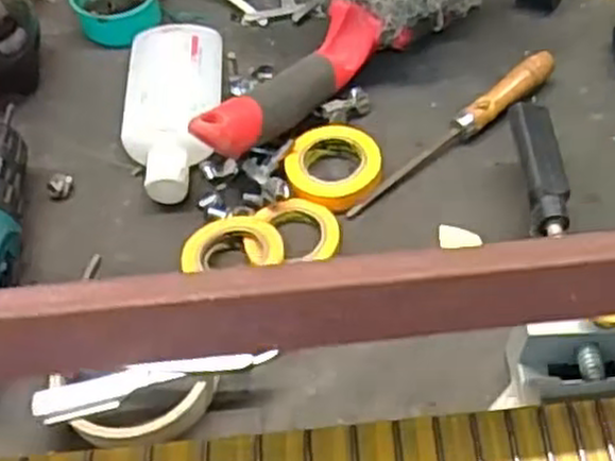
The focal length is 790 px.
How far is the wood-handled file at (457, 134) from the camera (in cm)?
53.2
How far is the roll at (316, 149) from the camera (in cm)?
50.7
